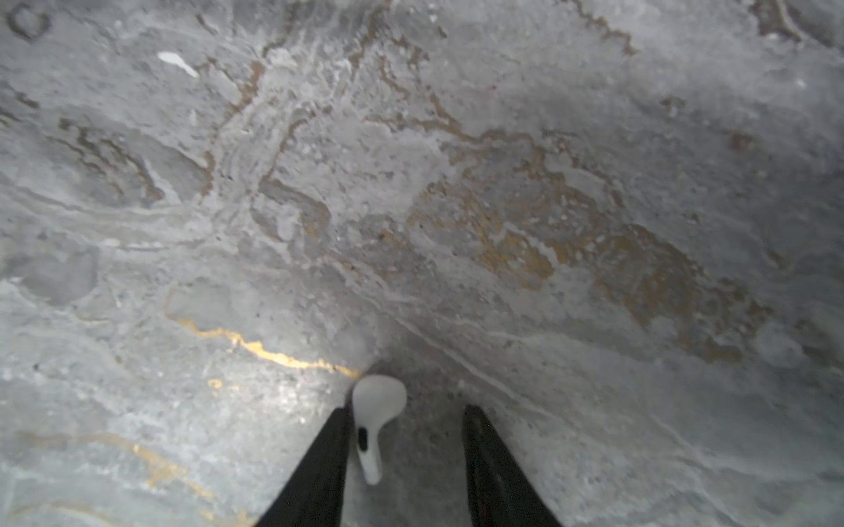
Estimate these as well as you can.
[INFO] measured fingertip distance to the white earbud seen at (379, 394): 1.2 cm
